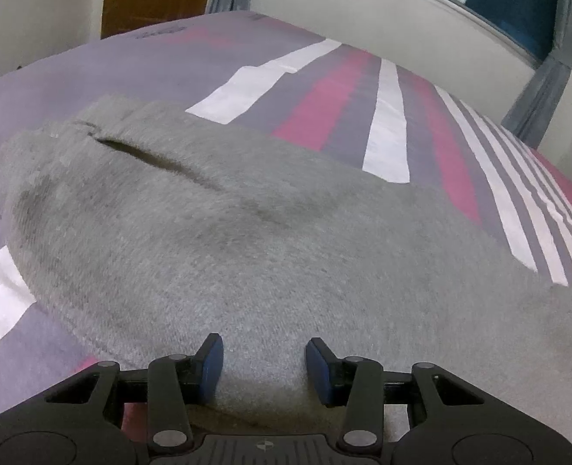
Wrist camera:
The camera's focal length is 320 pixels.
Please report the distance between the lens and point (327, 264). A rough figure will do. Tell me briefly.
The camera is separated from point (327, 264) by 20 centimeters.
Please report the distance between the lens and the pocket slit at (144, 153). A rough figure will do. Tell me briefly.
The camera is separated from the pocket slit at (144, 153) by 19 centimeters.
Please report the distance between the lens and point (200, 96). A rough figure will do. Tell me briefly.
The camera is separated from point (200, 96) by 33 centimeters.
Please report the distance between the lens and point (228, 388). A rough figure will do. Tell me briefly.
The camera is separated from point (228, 388) by 13 centimeters.
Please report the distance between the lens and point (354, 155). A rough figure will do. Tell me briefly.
The camera is separated from point (354, 155) by 33 centimeters.
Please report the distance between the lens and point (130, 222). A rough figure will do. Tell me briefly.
The camera is separated from point (130, 222) by 17 centimeters.
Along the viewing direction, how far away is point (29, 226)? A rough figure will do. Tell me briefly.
Point (29, 226) appears at a camera distance of 13 centimeters.
